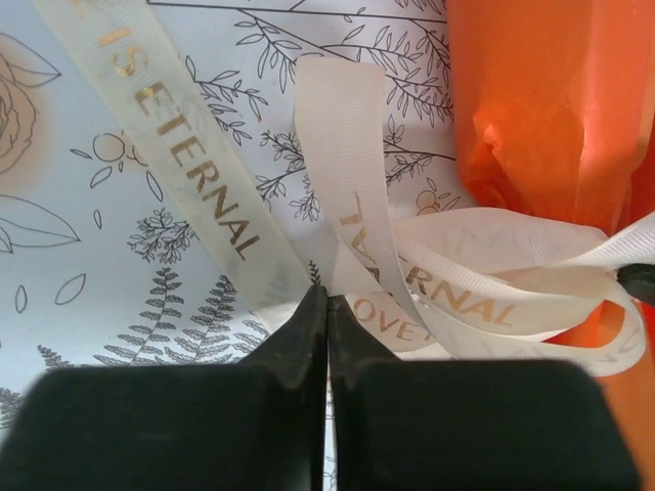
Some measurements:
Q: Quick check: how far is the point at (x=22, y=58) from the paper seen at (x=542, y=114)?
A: It comes to 14.0 centimeters.
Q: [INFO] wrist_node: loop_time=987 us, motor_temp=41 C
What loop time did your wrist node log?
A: 987 us
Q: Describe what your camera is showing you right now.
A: Dark gripper fingers are over a cream ribbon with gold lettering, lying on a white surface with botanical line drawings, with a shiny orange item at the right.
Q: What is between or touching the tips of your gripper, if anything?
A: A cream ribbon, it seems
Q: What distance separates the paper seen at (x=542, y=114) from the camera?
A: 11.2 centimeters.
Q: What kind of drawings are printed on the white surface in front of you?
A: Line-drawn leaves and flowers
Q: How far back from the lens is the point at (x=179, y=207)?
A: It's 12.8 centimeters away.
